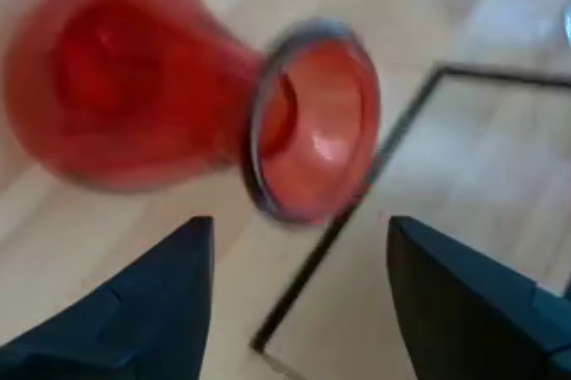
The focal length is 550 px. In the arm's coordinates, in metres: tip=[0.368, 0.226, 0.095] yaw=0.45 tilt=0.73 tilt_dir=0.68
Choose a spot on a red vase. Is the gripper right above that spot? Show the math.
Red vase: pixel (159, 102)
Spot straight below the gripper: (278, 230)
Gap right in the image ~ -0.002 m
Gap up in the image ~ 0.023 m
Image right, in the arm's axes = (cos(yaw), sin(yaw)) = (cos(0.45), sin(0.45)) = (0.900, 0.435)
Image up, in the arm's axes = (-sin(yaw), cos(yaw)) = (-0.435, 0.900)
Move = gap right * image right + gap up * image up = -0.002 * (0.900, 0.435) + 0.023 * (-0.435, 0.900) = (-0.012, 0.020) m
Target = tip + move = (0.368, 0.226) + (-0.012, 0.020) = (0.356, 0.246) m
Length of the move = sqrt((-0.012)**2 + 0.020**2) = 0.023 m
Lined up (within 0.02 m)? 0.023 >= 0.02, so no
